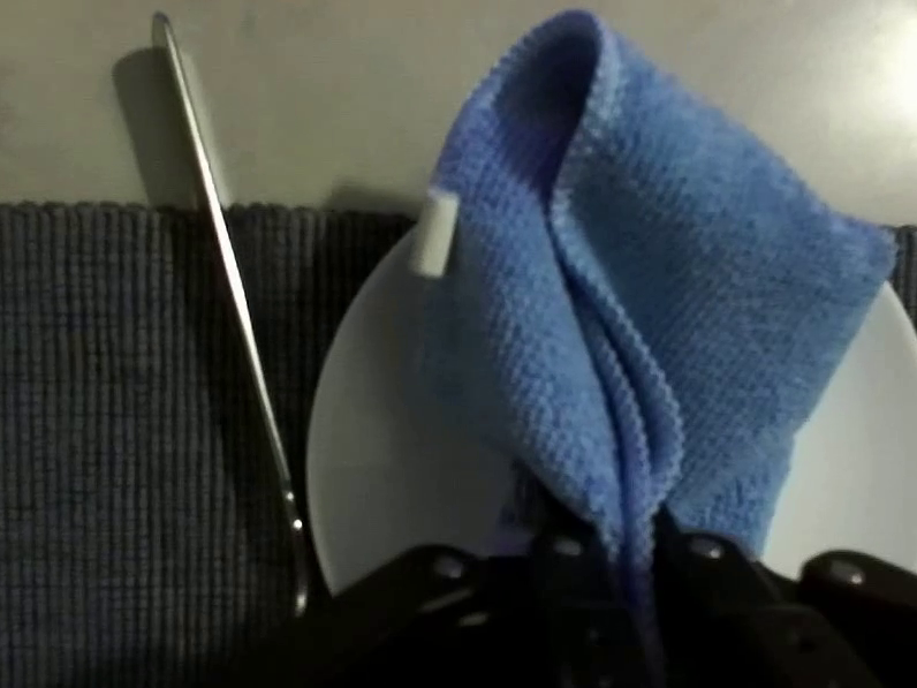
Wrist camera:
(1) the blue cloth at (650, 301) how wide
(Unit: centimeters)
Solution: 8.1 cm
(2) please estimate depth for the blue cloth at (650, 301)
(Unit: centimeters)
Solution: 14.4 cm
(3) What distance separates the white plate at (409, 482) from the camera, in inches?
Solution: 7.2 in
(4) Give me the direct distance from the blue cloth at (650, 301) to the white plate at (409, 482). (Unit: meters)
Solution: 0.067 m
